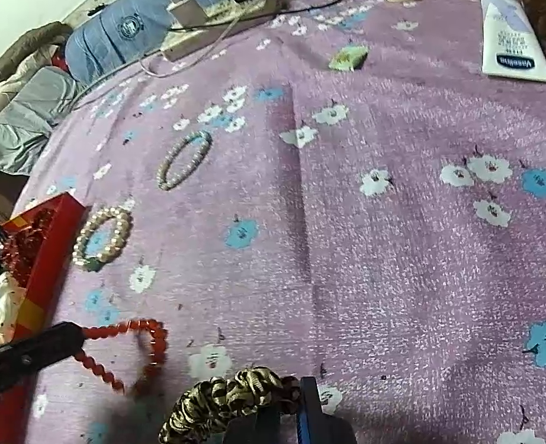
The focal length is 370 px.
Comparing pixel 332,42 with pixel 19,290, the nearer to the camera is pixel 19,290.
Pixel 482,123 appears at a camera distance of 20.5 cm.
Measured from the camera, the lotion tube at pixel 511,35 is 23.1 cm away.
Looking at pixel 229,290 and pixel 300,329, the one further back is pixel 229,290.
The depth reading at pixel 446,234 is 17.3 cm.
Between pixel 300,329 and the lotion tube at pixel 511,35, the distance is 29.4 cm.
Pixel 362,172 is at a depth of 22.2 cm.
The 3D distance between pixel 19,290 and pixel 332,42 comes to 38.9 cm.
